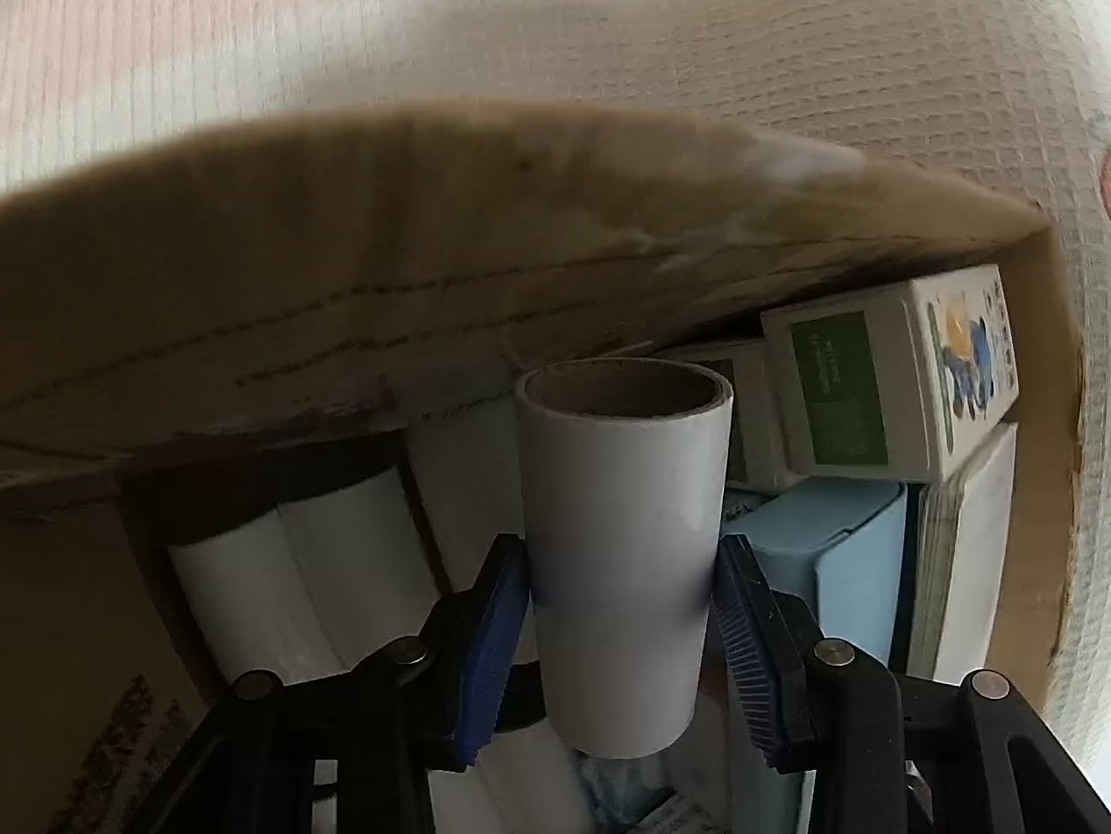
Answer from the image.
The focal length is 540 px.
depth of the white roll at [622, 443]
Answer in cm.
9.2 cm
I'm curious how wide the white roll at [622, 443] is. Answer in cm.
3.7 cm
